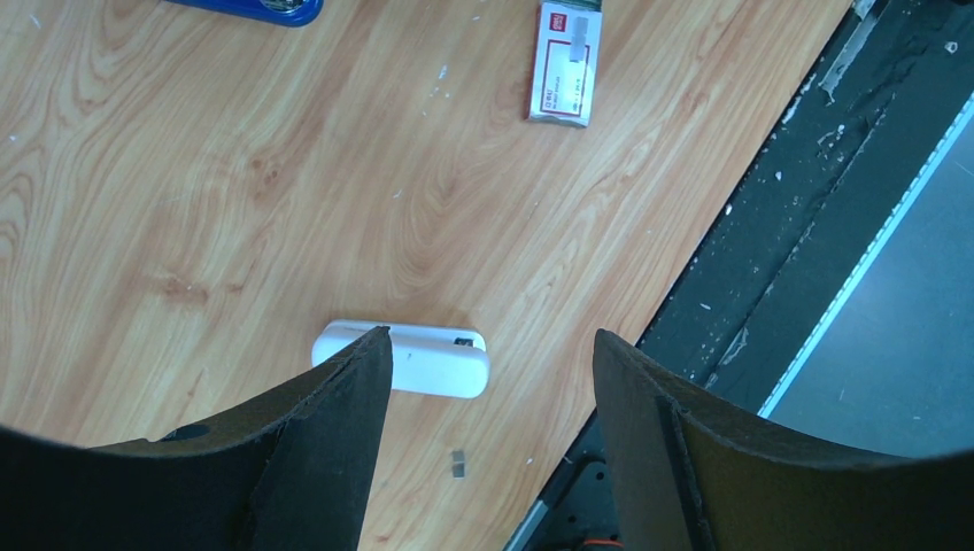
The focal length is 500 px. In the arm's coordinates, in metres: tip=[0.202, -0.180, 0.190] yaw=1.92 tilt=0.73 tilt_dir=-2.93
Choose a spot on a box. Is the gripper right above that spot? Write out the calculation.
Box: at (556, 71)
Going straight down, the gripper lands at: (457, 259)
Error right in the image ≈ 0.060 m
Error up in the image ≈ 0.118 m
Image right, in the arm's axes = (cos(yaw), sin(yaw)) = (cos(1.92), sin(1.92)) = (-0.342, 0.940)
Image up, in the arm's axes = (-sin(yaw), cos(yaw)) = (-0.940, -0.342)
Move = error right × image right + error up × image up = 0.060 × (-0.342, 0.940) + 0.118 × (-0.940, -0.342) = (-0.131, 0.016) m
Goal = tip + move = (0.202, -0.180) + (-0.131, 0.016) = (0.071, -0.164) m
Length of the move = √((-0.131)² + 0.016²) = 0.132 m
Lined up (within 0.02 m)? 0.132 ≥ 0.02, so no
